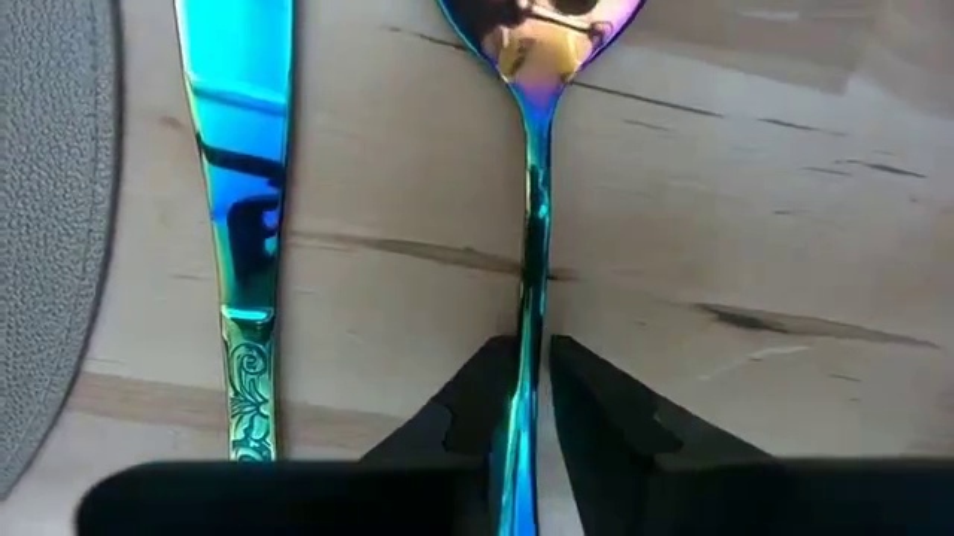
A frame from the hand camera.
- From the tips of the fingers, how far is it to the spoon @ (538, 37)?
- I'd put it at 6.5 cm.
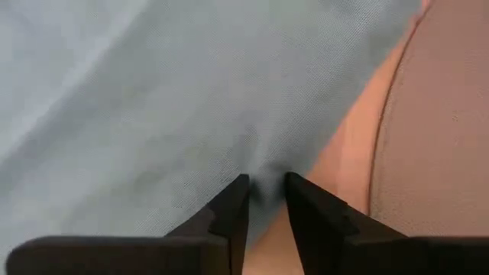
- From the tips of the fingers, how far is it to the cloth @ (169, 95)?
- I'd put it at 6.2 cm.
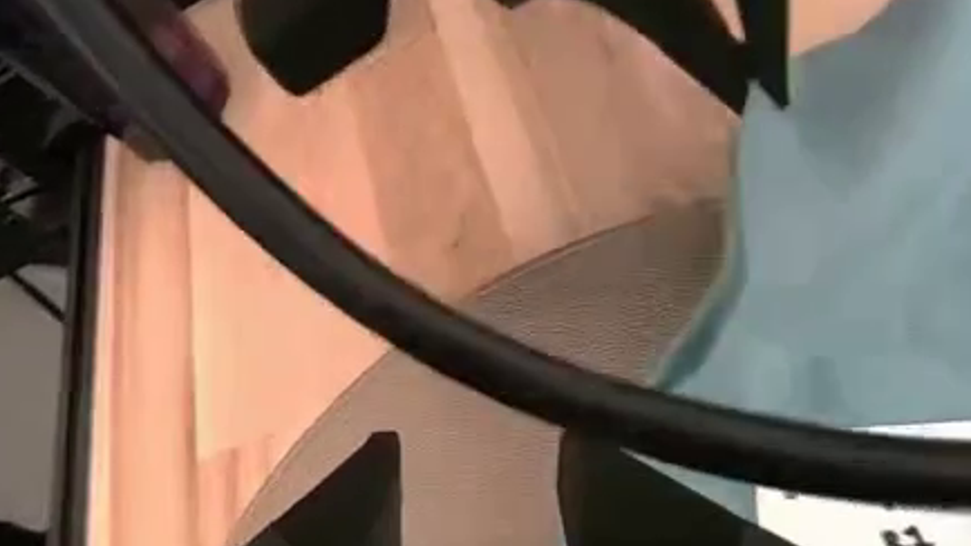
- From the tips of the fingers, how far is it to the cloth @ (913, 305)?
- I'd put it at 13.5 cm.
